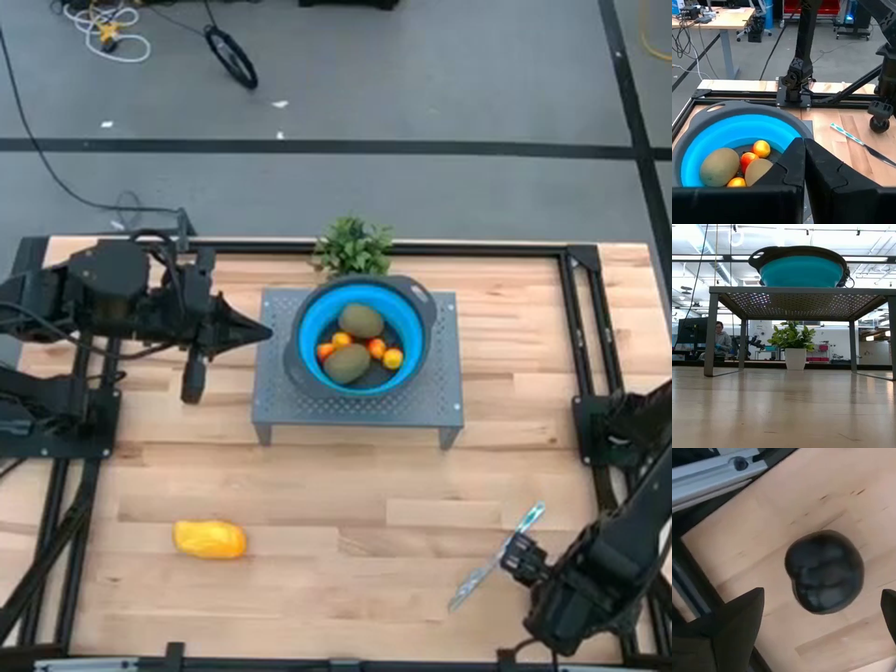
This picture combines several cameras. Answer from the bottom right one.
Operator: The wrinkled near-black round fruit seen at <824, 571>: still ahead of the fingertips after they advance 0.032 meters in the direction they face? Answer yes or no.
Robot: No
